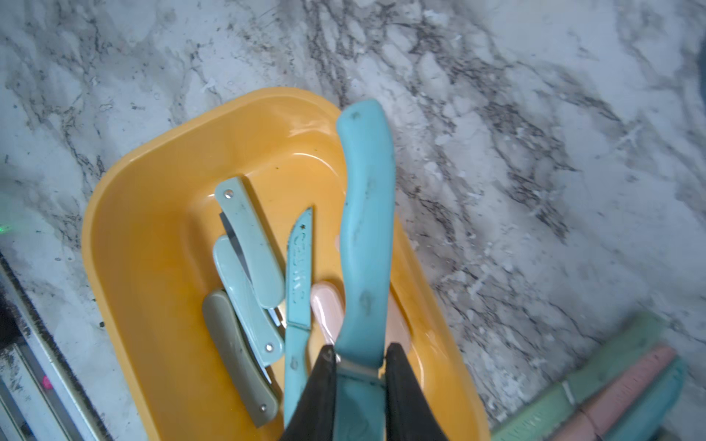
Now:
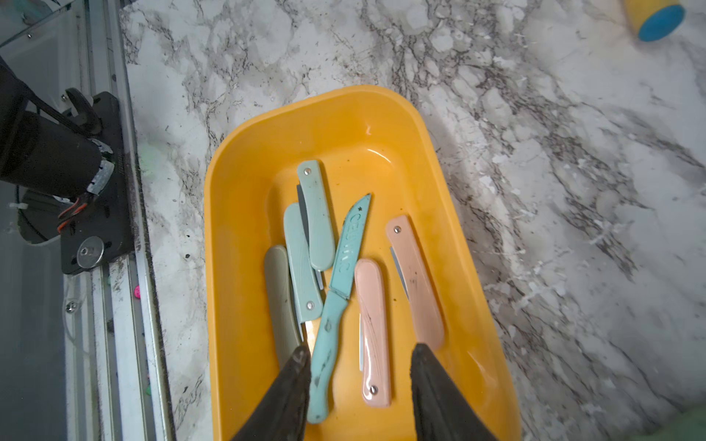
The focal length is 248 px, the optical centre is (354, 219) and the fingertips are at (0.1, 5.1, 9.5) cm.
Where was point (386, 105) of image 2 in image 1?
[305, 106]
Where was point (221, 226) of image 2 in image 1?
[127, 290]
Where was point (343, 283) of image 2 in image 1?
[301, 314]
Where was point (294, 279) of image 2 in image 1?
[244, 324]
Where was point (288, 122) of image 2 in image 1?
[189, 142]
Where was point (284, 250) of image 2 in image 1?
[224, 295]
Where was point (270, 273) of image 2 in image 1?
[214, 326]
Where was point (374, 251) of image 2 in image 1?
[327, 270]
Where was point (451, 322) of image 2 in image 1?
[414, 323]
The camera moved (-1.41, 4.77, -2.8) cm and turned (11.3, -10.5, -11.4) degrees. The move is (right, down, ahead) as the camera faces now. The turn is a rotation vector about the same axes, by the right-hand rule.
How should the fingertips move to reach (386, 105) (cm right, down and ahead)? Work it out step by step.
Match in image 1: (305, 106)
Lens distortion: small
With the camera's turn undone = (305, 106) rotated by (-11.3, 10.5, 11.4) degrees = (369, 159)
Parallax in y = 159 - 105 = 54 px
Pixels from centre = 159 - 219 = -60 px
Depth = (focal length · move down - pixels from centre · move ahead) / parallax = (248 · 4.77 - (-60) · (-2.8)) / 54 = (1182.96 - 168) / 54 = 1014.96 / 54 = 18.8 cm
Right of the camera ≈ 2.4 cm
Down from the camera ≈ -8.0 cm
From the fingertips = (right, down, depth) - fingertips = (2.4, -8.0, 18.8) - (0.1, 5.1, 9.5) = (2.3, -13.1, 9.3) cm
Between the fingers? no
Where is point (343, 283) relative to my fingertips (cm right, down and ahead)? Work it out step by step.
Match in image 1: (301, 314)
Lens distortion: small
With the camera's turn undone = (301, 314) rotated by (-11.3, 10.5, 11.4) degrees = (320, 362)
Parallax in y = 362 - 283 = 79 px
Pixels from centre = 362 - 219 = 143 px
Depth = (focal length · move down - pixels from centre · move ahead) / parallax = (248 · 4.77 - 143 · (-2.8)) / 79 = (1182.96 - (-400.4)) / 79 = 1583.36 / 79 = 20.0 cm
Right of the camera ≈ -0.8 cm
Down from the camera ≈ 4.9 cm
From the fingertips = (right, down, depth) - fingertips = (-0.8, 4.9, 20.0) - (0.1, 5.1, 9.5) = (-0.9, -0.2, 10.5) cm
Between the fingers? no
